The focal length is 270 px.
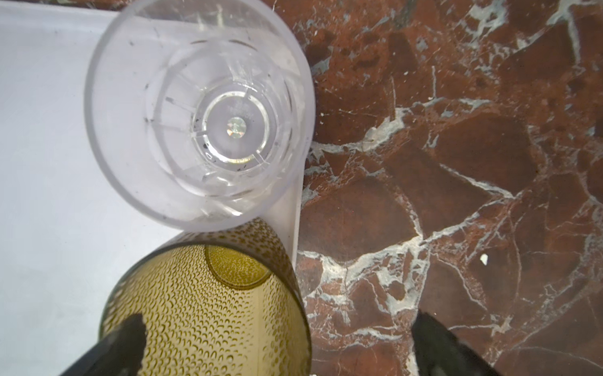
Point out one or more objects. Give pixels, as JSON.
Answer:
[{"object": "small clear faceted tumbler", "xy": [199, 105]}]

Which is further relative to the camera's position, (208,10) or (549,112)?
(549,112)

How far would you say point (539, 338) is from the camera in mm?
225

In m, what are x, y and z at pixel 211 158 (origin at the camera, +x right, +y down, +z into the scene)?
(-0.063, -0.019, 0.181)

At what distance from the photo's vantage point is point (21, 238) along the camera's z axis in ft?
0.588

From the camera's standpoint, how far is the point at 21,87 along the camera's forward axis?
166 mm

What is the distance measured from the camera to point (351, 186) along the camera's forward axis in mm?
198

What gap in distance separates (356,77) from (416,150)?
6.4 cm

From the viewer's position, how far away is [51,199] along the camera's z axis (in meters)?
0.178

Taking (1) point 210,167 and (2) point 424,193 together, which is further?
(2) point 424,193

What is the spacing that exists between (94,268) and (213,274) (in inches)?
3.48

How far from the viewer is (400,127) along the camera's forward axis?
195mm

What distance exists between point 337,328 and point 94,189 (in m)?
0.200

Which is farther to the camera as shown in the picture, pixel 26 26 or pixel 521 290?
pixel 521 290

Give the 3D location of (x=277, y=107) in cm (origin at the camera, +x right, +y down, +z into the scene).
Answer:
(-1.7, -5.1, 18.2)

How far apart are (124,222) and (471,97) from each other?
0.844 feet

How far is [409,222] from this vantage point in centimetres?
20.5

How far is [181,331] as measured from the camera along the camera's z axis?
132 millimetres
